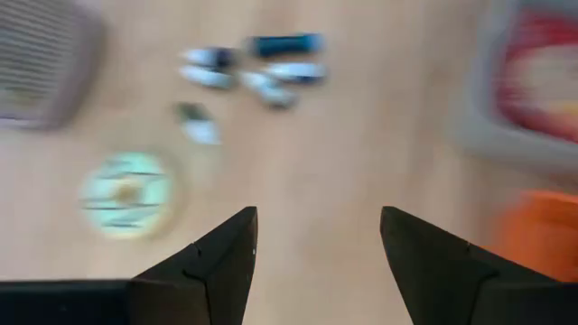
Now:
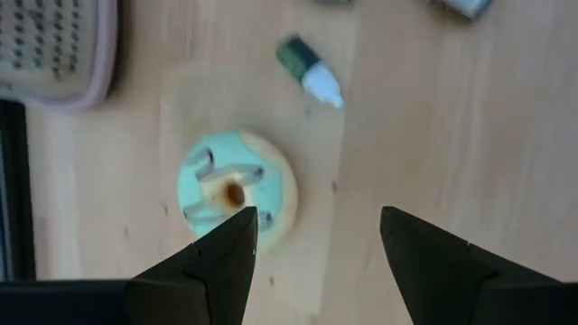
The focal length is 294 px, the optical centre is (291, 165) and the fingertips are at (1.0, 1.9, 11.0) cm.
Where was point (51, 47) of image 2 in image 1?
[25, 82]
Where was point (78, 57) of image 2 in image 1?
[43, 92]
